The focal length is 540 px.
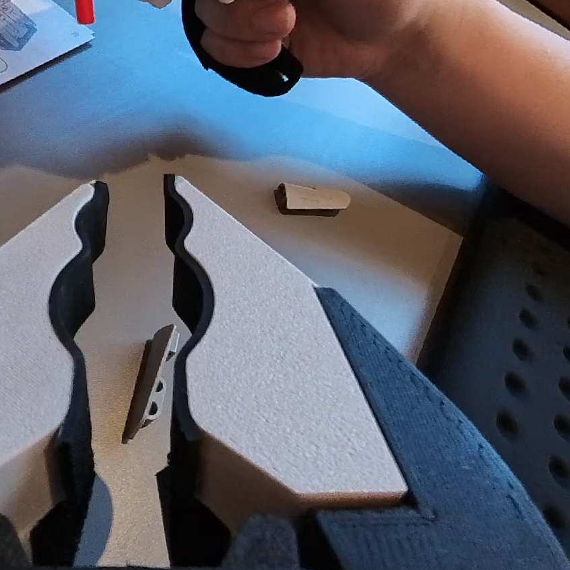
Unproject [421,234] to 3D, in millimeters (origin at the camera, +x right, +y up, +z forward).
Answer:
(65, 30, 318)

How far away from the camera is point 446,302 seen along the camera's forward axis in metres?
0.296

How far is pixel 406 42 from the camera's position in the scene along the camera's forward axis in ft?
0.847

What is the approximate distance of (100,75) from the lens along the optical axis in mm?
244

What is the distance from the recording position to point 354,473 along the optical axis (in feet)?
0.239

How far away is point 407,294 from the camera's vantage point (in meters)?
0.285

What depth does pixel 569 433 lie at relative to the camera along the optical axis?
258mm

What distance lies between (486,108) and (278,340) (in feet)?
0.785

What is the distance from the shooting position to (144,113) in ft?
0.816

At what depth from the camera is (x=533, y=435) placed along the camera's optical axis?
24.5 centimetres

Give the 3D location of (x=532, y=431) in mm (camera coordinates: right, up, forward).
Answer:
(86, -52, 246)

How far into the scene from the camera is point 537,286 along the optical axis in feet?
0.995

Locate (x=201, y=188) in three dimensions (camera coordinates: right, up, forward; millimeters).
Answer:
(-41, 46, 245)
